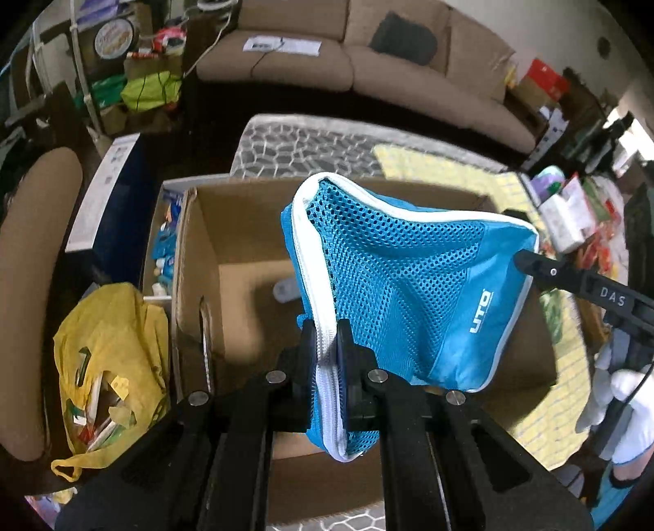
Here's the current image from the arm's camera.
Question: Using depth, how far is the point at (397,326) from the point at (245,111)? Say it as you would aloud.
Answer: one thousand forty-one millimetres

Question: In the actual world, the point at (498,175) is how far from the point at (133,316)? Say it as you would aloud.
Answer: nine hundred seventy-eight millimetres

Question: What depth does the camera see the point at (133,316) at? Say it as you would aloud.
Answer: three hundred ninety-three millimetres

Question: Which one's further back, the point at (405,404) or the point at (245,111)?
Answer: the point at (245,111)

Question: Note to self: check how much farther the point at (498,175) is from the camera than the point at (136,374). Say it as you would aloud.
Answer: two hundred fifty-eight millimetres

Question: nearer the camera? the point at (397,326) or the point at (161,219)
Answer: the point at (397,326)

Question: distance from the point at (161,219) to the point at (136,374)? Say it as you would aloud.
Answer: four hundred eighty-six millimetres

